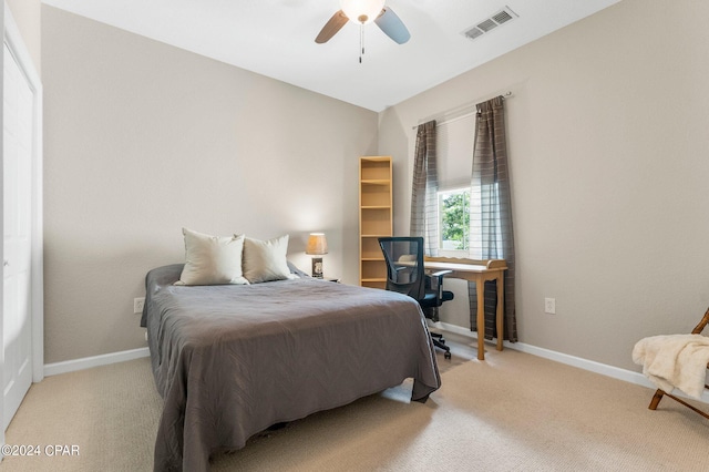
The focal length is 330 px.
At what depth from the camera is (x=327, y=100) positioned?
158 inches

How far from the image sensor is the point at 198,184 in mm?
3102

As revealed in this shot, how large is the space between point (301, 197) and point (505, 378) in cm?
264

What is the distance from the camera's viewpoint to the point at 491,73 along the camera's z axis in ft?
10.6

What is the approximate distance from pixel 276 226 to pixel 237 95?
1.37 meters

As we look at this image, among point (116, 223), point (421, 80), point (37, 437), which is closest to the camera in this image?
point (37, 437)

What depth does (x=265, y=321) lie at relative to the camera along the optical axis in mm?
1536

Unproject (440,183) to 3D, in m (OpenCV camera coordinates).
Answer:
(0.97, -0.59, 3.74)

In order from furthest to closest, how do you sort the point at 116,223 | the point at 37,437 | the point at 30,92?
the point at 116,223
the point at 30,92
the point at 37,437

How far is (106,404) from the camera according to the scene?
6.49ft

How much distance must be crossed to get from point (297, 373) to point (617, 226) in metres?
2.48

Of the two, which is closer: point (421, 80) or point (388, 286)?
point (388, 286)

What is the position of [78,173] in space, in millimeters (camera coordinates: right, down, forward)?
(-2124, -481, 2551)

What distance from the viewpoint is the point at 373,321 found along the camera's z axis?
6.00 ft

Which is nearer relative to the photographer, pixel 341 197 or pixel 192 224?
pixel 192 224

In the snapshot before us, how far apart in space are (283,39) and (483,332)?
3070 millimetres

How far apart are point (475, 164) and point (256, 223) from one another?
229cm

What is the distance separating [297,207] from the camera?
12.3 ft

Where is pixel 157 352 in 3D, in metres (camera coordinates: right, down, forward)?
(-1.07, 0.64, 1.81)

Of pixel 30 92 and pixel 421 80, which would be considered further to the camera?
pixel 421 80

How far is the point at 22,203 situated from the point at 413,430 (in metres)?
2.70

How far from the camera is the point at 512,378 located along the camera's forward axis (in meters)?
2.40

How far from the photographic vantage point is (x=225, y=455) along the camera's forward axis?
59.8 inches
